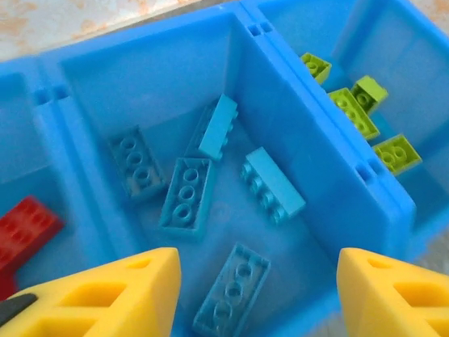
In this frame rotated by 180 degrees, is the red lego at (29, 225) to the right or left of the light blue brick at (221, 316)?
right
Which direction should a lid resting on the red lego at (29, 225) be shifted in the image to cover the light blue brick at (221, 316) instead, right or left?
right
